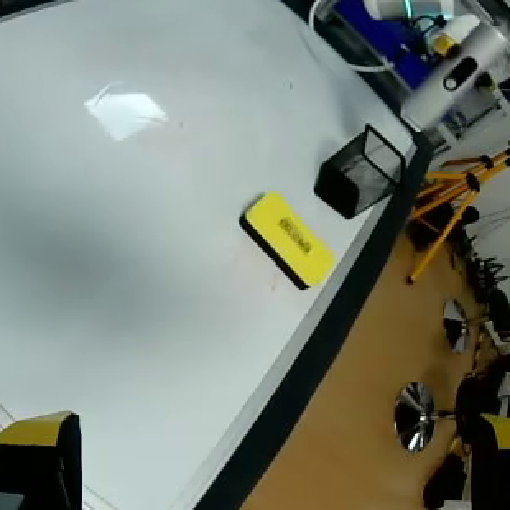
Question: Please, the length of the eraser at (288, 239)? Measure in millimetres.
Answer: Maybe 116 millimetres.

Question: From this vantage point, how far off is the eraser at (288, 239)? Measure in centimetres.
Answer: 36.7 centimetres from the camera.

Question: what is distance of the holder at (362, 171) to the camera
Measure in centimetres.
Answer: The camera is 41.0 centimetres from the holder at (362, 171).

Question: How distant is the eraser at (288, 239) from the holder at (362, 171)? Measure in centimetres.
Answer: About 13.6 centimetres, straight-line.

